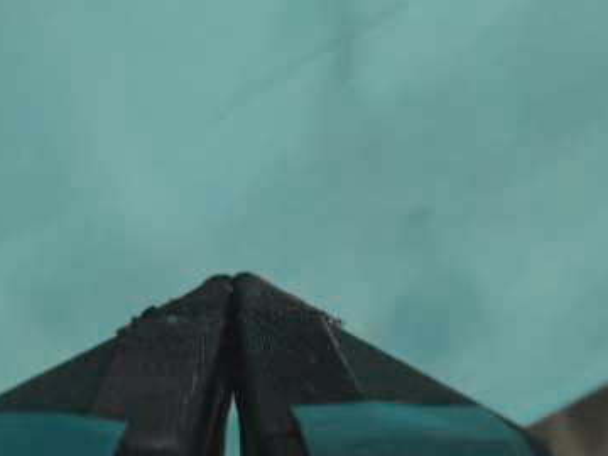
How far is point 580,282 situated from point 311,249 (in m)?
0.136

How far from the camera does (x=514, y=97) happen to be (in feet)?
1.553

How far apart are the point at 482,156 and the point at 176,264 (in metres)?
0.142

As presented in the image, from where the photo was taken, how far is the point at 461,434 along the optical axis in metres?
0.069

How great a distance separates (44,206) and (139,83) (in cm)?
6.4

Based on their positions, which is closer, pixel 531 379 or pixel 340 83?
pixel 531 379

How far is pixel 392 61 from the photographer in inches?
17.77

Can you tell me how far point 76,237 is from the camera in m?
0.445

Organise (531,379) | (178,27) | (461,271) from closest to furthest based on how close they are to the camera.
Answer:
(531,379), (178,27), (461,271)

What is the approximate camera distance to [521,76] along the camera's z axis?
18.53 inches

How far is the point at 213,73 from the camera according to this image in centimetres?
43.2

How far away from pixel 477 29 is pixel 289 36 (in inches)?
3.17

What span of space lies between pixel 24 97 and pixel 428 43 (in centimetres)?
16.6

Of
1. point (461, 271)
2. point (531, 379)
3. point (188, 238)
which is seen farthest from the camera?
point (461, 271)

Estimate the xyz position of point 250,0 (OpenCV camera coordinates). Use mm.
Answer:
(-21, -89, 425)

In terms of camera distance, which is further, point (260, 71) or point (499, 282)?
point (499, 282)

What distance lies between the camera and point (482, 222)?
19.45 inches

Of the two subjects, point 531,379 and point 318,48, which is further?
point 318,48

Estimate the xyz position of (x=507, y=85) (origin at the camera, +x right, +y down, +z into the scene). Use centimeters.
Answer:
(8.7, -6.1, 47.0)

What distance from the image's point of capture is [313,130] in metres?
0.454

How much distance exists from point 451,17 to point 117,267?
174mm

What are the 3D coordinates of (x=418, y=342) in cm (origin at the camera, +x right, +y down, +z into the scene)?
(5.4, 5.4, 51.3)

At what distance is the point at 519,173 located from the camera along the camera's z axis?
48.9cm
